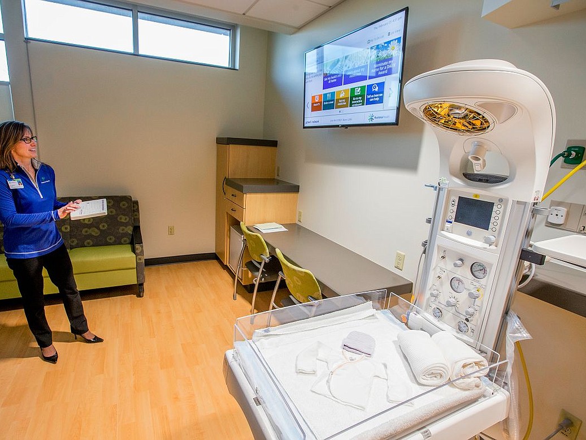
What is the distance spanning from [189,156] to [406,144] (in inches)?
99.2

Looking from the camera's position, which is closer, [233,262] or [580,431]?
[580,431]

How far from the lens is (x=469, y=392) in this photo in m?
0.88

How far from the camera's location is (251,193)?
289cm

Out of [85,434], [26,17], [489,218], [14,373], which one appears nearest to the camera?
[489,218]

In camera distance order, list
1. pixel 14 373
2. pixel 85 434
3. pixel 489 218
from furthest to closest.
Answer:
pixel 14 373 > pixel 85 434 > pixel 489 218

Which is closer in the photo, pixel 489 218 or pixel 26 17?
pixel 489 218

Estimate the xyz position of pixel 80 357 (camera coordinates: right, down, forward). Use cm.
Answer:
(-143, 92, 215)

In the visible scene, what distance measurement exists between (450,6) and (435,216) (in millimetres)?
1169

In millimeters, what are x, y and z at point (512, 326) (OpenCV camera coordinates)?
(706, 341, 1039)

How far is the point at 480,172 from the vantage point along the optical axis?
1.22 meters

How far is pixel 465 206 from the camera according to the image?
1144mm

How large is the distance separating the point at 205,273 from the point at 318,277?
208 centimetres

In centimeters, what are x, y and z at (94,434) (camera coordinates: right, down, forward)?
(-100, 108, 161)

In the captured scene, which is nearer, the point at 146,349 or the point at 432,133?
the point at 432,133

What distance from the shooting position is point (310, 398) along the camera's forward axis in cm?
80

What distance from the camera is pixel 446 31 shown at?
65.2 inches

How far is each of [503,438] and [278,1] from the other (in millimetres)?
2878

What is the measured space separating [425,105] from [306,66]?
76.5 inches

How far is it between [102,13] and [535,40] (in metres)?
3.61

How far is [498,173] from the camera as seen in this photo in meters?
1.45

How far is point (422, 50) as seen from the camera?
5.91 feet

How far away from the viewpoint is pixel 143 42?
328cm
